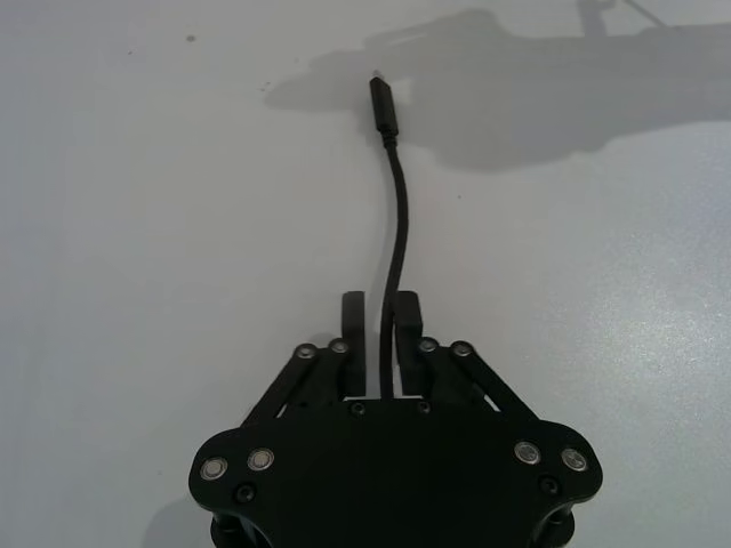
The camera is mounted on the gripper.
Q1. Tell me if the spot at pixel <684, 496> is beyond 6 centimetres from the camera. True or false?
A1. True.

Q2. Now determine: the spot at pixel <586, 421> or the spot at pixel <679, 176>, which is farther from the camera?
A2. The spot at pixel <679, 176>.

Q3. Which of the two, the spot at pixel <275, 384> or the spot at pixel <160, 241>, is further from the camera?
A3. The spot at pixel <160, 241>.

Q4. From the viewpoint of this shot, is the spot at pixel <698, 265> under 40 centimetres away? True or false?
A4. True.

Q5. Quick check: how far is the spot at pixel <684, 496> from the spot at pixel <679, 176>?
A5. Around 14 centimetres.

